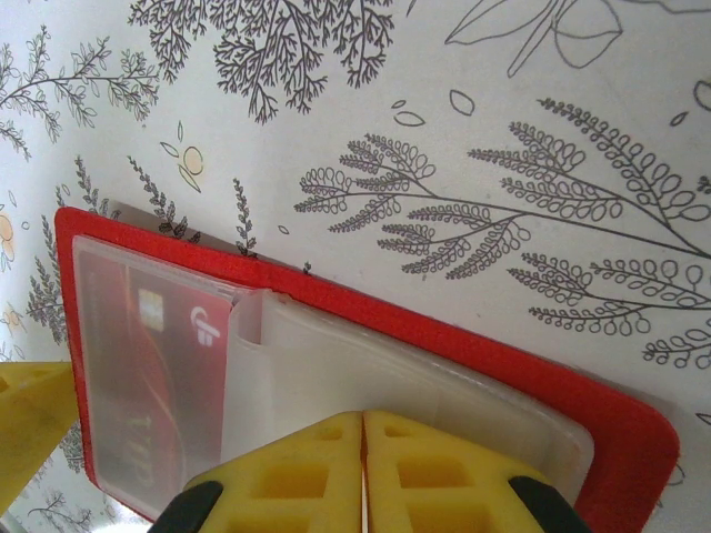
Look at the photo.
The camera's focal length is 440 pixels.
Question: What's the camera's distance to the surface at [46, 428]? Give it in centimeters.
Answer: 15.8 cm

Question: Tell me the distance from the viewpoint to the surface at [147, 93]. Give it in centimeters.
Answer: 11.7 cm

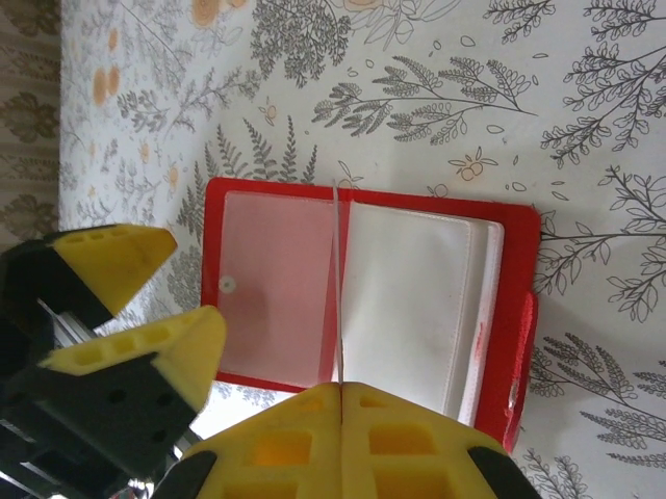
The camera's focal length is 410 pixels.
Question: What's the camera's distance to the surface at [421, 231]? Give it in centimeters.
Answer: 16.4 cm

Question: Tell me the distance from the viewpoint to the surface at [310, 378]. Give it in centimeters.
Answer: 20.9 cm

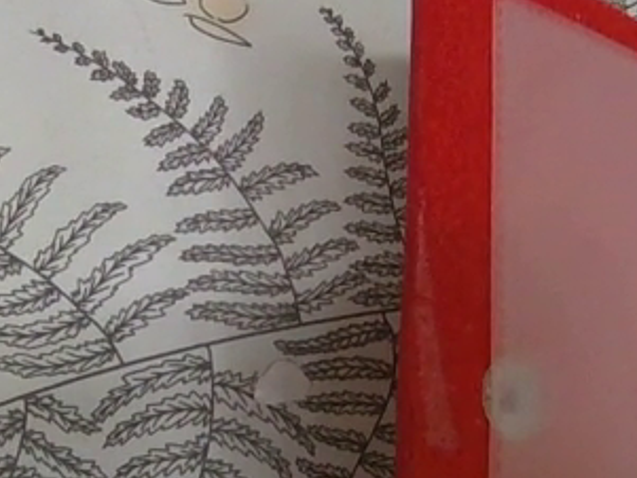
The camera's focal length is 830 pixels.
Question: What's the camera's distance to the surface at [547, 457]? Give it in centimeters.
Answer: 9.2 cm

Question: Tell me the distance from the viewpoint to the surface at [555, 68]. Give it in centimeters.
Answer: 10.5 cm

